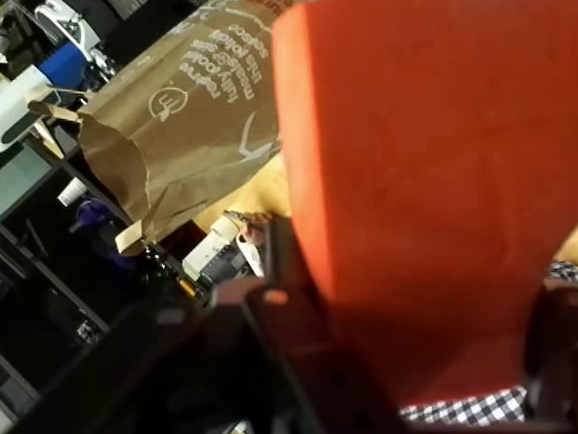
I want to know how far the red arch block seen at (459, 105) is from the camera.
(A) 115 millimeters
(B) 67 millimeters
A
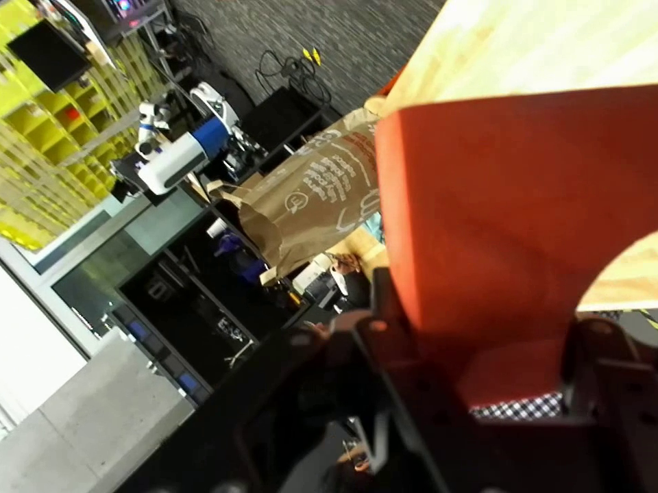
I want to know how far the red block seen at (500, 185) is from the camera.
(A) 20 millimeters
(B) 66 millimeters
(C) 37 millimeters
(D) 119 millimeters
D
